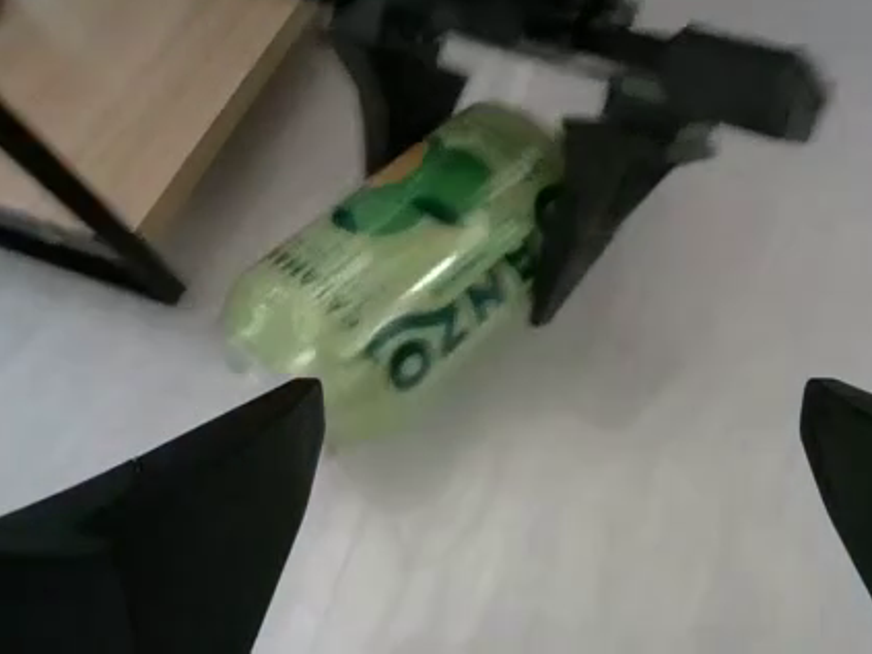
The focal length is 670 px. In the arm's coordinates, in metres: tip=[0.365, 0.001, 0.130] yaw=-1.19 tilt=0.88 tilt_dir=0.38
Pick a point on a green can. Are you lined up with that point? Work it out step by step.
Green can: at (413, 265)
Where the gripper would land, going straight down: (525, 549)
Gap right in the image: about -0.032 m
Gap up in the image: about 0.061 m
Image right, in the arm's axes = (cos(yaw), sin(yaw)) = (cos(-1.19), sin(-1.19)) = (0.372, -0.928)
Image up, in the arm's axes = (-sin(yaw), cos(yaw)) = (0.928, 0.372)
Move = gap right * image right + gap up * image up = -0.032 * (0.372, -0.928) + 0.061 * (0.928, 0.372) = (0.045, 0.052) m
New position = tip + move = (0.365, 0.001) + (0.045, 0.052) = (0.410, 0.053) m
Distance to move = sqrt(0.045^2 + 0.052^2) = 0.069 m
Lined up (within 0.02 m)? 0.069 >= 0.02, so no
